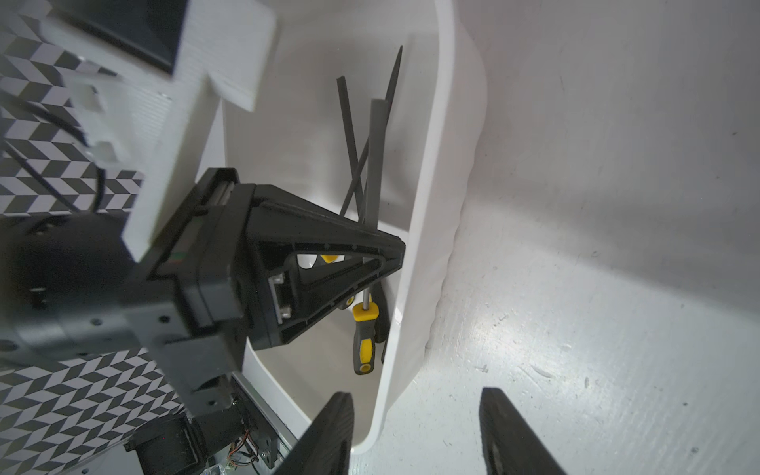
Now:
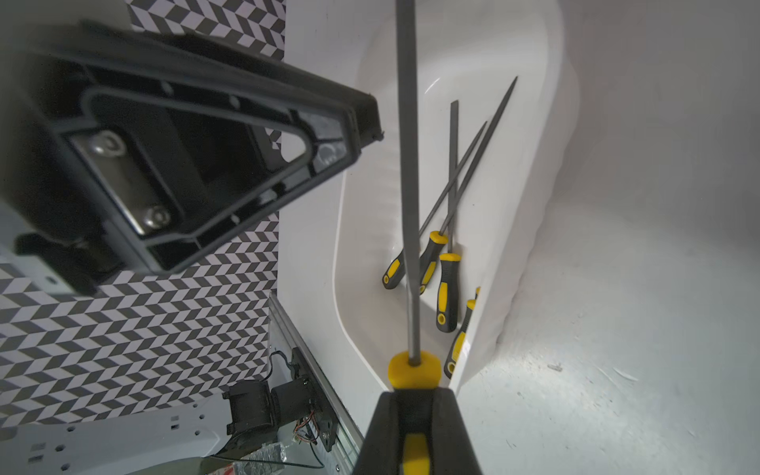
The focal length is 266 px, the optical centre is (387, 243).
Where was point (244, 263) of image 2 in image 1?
hidden
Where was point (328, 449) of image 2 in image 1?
[270, 466]
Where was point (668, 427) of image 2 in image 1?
[580, 416]
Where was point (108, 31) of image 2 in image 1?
moved
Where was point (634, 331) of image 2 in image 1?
[549, 331]
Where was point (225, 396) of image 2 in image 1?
[128, 447]
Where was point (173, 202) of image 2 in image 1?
moved
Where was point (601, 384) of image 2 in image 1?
[523, 382]
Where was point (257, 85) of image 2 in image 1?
moved
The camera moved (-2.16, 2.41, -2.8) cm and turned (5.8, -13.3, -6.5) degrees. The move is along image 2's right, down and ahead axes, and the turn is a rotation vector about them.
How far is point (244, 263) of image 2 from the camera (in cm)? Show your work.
Same point in image 1: hidden, so can't triangulate
Estimated depth ≈ 61.4 cm
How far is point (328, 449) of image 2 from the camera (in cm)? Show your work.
Same point in image 1: (270, 466)
Lens distortion: small, but non-square pixels can throw off triangulation
Estimated depth ≈ 43.3 cm
